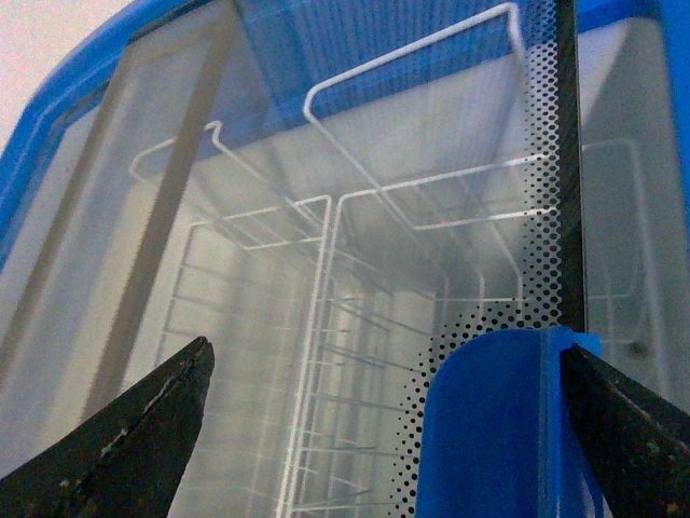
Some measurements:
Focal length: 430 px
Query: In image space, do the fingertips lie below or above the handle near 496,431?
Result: Above.
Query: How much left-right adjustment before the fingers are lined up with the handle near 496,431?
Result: Right by 2.5 centimeters.
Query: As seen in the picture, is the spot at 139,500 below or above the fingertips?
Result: Below.
